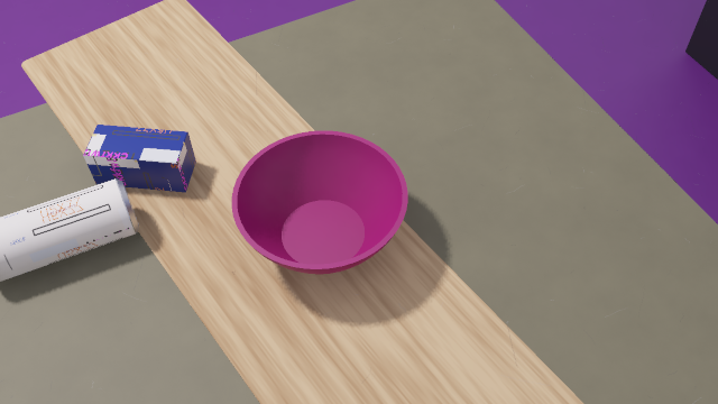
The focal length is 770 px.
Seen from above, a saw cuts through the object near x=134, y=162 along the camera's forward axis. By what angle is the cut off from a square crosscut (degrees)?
Around 7°
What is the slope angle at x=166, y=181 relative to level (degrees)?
Around 90°
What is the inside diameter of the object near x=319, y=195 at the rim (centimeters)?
Around 14.3 centimetres
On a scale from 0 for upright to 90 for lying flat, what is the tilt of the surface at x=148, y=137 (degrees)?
Around 90°
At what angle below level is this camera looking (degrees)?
Around 52°
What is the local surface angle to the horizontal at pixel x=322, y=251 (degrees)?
Around 0°
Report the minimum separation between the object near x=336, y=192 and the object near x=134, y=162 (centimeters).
Around 7.0 centimetres
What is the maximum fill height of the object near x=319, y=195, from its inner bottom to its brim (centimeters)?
Around 5.6 centimetres
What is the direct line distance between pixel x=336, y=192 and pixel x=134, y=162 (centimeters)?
Around 19.1 centimetres
